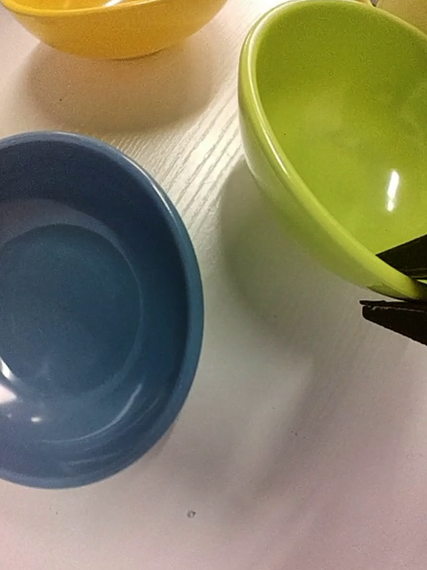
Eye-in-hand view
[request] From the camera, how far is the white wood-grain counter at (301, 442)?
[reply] 13.2 cm.
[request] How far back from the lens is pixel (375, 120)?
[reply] 11.2 cm.
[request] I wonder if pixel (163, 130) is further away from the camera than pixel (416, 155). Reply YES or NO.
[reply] YES.
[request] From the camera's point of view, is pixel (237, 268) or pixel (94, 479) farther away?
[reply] Pixel (237, 268).
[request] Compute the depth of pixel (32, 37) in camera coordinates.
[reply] 13.4 cm.
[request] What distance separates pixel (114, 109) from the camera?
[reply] 13.5 cm.
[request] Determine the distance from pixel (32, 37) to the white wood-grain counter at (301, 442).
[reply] 26.5 cm.
